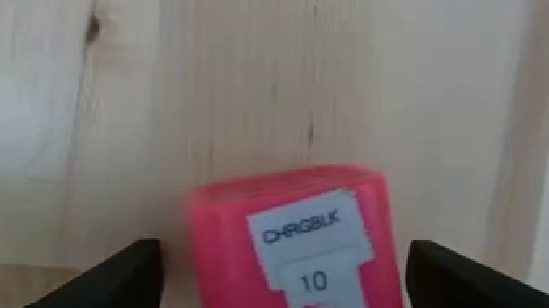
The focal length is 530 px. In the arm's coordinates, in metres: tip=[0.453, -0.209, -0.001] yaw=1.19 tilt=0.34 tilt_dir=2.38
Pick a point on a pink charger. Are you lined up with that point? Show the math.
Pink charger: pixel (293, 256)
Going straight down, the gripper lands at: (287, 265)
Error right in the picture ≈ -0.007 m
Error up in the picture ≈ 0.008 m
Picture right, in the arm's axes = (cos(yaw), sin(yaw)) = (cos(1.19), sin(1.19)) = (0.372, 0.928)
Picture up, in the arm's axes = (-sin(yaw), cos(yaw)) = (-0.928, 0.372)
Move = error right × picture right + error up × picture up = -0.007 × (0.372, 0.928) + 0.008 × (-0.928, 0.372) = (-0.010, -0.004) m
New position = tip + move = (0.453, -0.209) + (-0.010, -0.004) = (0.443, -0.213) m
Distance to move = √((-0.010)² + (-0.004)²) = 0.011 m
Lined up (within 0.02 m)? 0.011 < 0.02, so yes
